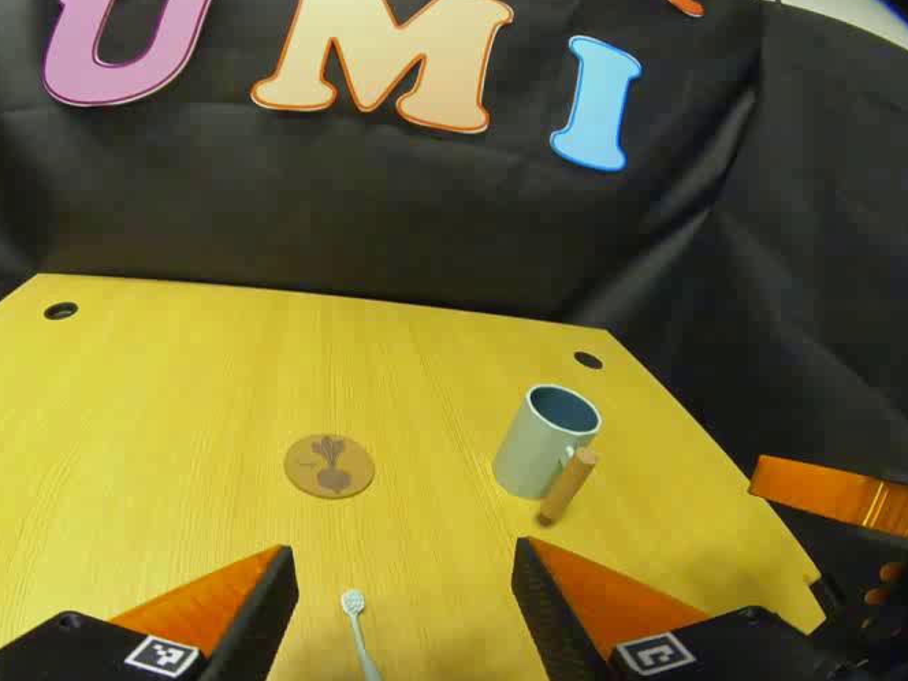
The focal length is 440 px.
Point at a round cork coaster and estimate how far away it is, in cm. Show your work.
Pixel: (327, 458)
Edges: (286, 466), (374, 466)
Size in the image = 374 − 286 = 88 px
Real size ≈ 8.2 cm
Depth = focal length × real size ÷ size in the image = 440 × 8.2 ÷ 88 = 41.0 cm
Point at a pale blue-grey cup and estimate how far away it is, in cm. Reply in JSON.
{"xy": [527, 461], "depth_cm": 38.4}
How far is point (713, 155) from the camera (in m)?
0.655
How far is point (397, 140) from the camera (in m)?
0.559
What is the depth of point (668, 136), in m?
0.621
